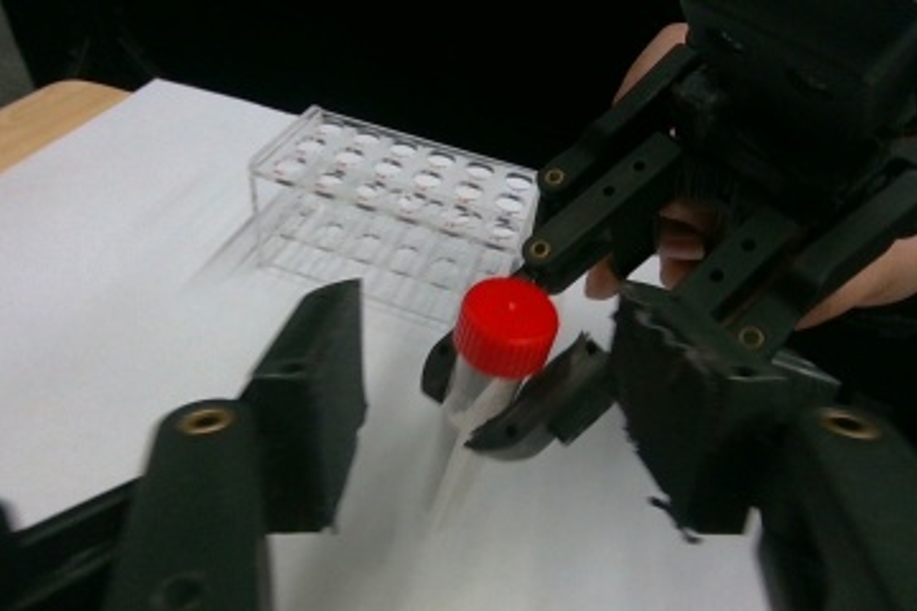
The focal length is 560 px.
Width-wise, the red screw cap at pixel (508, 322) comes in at 20 mm.
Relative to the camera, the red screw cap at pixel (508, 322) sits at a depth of 116 mm.
